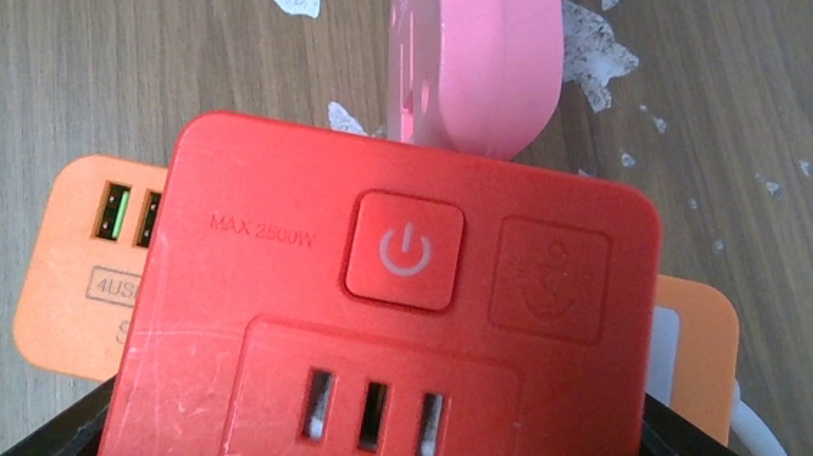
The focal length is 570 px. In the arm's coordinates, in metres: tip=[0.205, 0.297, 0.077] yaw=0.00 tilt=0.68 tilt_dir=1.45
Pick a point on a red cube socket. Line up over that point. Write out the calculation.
Red cube socket: at (389, 338)
Going straight down, the gripper lands at: (357, 389)
Gap right in the image: about 0.000 m
Gap up in the image: about 0.010 m
Image right, in the arm's axes = (cos(yaw), sin(yaw)) = (cos(0.00), sin(0.00)) = (1.000, 0.000)
Image up, in the arm's axes = (-sin(yaw), cos(yaw)) = (0.000, 1.000)
Move = gap right * image right + gap up * image up = 0.000 * (1.000, 0.000) + 0.010 * (0.000, 1.000) = (0.000, 0.010) m
New position = tip + move = (0.205, 0.297) + (0.000, 0.010) = (0.205, 0.307) m
Length of the move = sqrt(0.000^2 + 0.010^2) = 0.010 m
Lined up before the move (within 0.02 m)? 0.010 < 0.02, so yes
